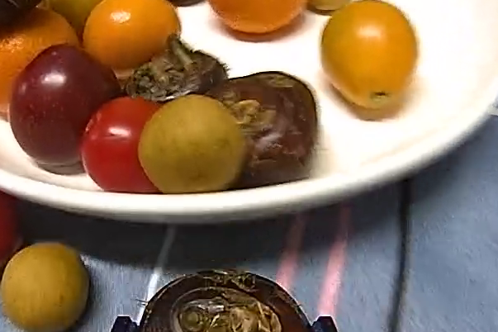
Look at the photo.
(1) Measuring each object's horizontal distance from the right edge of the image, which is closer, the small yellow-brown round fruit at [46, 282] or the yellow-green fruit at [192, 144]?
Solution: the yellow-green fruit
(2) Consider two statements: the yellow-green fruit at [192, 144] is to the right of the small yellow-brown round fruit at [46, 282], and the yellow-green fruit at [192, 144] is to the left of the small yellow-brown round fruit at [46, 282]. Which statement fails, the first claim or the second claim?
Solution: the second claim
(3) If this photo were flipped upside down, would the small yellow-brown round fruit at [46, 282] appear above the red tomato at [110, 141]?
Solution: yes
